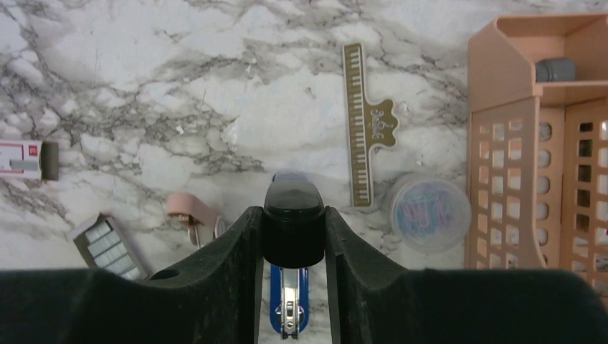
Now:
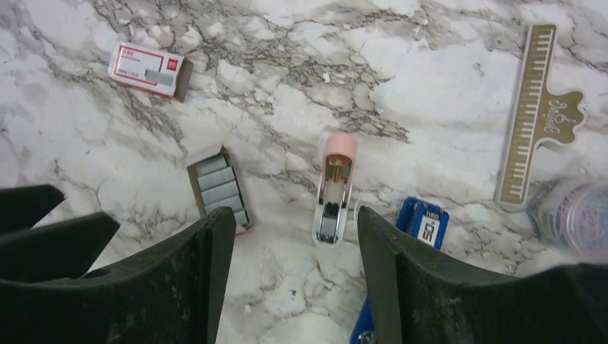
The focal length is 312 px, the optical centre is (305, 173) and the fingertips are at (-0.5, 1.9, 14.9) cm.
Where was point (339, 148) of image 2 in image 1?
[175, 206]
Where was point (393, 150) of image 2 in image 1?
[254, 181]
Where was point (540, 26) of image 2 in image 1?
[349, 45]
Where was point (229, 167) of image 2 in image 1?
[112, 230]
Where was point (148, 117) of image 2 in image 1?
[29, 200]
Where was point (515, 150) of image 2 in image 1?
[355, 160]
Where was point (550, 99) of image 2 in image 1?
[371, 109]
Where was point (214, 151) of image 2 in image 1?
[93, 220]
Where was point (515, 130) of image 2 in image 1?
[351, 141]
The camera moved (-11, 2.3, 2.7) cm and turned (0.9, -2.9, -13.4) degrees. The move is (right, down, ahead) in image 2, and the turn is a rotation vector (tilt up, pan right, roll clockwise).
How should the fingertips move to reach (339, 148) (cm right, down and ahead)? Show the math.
Same point in image 1: (175, 206)
Lens distortion: small
With the camera's turn undone = (175, 206) rotated by (-0.9, 2.9, 13.4) degrees = (188, 182)
Shift in x = 188 - 339 = -151 px
Pixels from centre = 188 - 305 = -117 px
Depth = (focal length * move right - pixels from centre * move ahead) / shift = (312 * (-11) - (-117) * 2.7) / (-151) = (-3432 - (-315.9)) / (-151) = -3116.1 / (-151) = 20.6 cm
Right of the camera = (x - centre x) * depth / focal length = (339 - 305) * 20.6 / 312 = 2.2 cm
Down from the camera = (y - centre y) * depth / focal length = (148 - 173) * 20.6 / 312 = -1.7 cm
From the fingertips = (right, down, depth) - fingertips = (2.2, -1.7, 20.6) - (-0.5, 1.9, 14.9) = (2.7, -3.6, 5.7) cm
Between the fingers? no
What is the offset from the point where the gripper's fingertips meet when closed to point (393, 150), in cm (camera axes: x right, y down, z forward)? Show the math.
Same point in image 1: (254, 181)
Lens distortion: small
With the camera's turn undone = (254, 181) rotated by (-0.9, 2.9, 13.4) degrees = (269, 176)
Shift in x = 269 - 393 = -124 px
Pixels from centre = 269 - 305 = -36 px
Depth = (focal length * move right - pixels from centre * move ahead) / shift = (312 * (-11) - (-36) * 2.7) / (-124) = (-3432 - (-97.2)) / (-124) = -3334.8 / (-124) = 26.9 cm
Right of the camera = (x - centre x) * depth / focal length = (393 - 305) * 26.9 / 312 = 7.6 cm
Down from the camera = (y - centre y) * depth / focal length = (150 - 173) * 26.9 / 312 = -2.0 cm
From the fingertips = (right, down, depth) - fingertips = (7.6, -2.0, 26.9) - (-0.5, 1.9, 14.9) = (8.1, -3.9, 12.0) cm
Between the fingers? no
